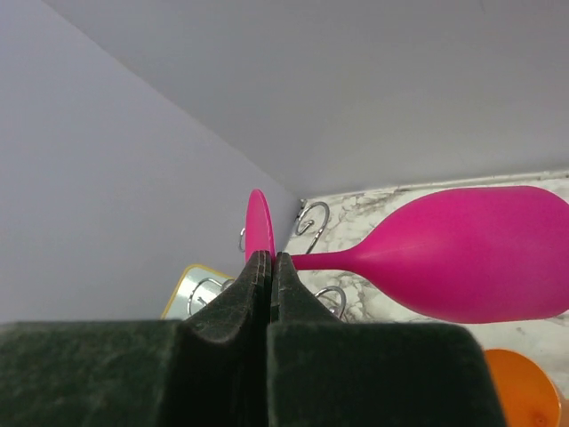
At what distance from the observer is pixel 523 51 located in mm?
408

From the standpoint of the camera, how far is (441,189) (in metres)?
0.69

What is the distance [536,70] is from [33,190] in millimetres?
835

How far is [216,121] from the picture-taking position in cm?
83.2

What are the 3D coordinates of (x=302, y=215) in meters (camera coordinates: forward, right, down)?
(0.979, 0.043, -0.001)

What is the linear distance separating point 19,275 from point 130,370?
2.576ft

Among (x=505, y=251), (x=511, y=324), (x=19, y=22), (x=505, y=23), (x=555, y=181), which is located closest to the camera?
(x=505, y=251)

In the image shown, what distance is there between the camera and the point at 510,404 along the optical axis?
0.36m

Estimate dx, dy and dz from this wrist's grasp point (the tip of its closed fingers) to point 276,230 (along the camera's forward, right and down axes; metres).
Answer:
(0.859, -0.024, 0.023)

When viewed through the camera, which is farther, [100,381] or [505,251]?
[505,251]

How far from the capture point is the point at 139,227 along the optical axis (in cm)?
77.4

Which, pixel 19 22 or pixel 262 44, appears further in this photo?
pixel 19 22

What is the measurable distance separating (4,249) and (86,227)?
0.452 ft

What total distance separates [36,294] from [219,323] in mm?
752

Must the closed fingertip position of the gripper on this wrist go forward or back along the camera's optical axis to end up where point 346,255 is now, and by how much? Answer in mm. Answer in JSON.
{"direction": "forward", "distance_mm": 34}

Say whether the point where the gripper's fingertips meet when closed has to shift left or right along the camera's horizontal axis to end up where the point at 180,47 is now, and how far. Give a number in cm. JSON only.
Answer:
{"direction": "left", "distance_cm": 19.2}

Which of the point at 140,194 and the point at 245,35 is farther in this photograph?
the point at 140,194

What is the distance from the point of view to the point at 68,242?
69.0cm

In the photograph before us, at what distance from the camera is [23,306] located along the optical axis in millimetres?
642

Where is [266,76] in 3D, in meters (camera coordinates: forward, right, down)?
(0.619, -0.037, -0.249)

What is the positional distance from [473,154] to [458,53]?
0.700ft

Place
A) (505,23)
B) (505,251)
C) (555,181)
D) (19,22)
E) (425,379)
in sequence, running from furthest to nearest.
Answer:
(19,22) > (555,181) > (505,23) > (505,251) > (425,379)

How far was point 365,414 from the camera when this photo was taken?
0.091ft

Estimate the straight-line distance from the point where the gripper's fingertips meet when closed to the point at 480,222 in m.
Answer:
0.10

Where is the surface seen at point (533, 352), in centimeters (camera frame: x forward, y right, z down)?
(44.2, 31.7, 17.5)

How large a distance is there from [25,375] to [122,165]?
81.2 centimetres

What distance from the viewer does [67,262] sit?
688 millimetres
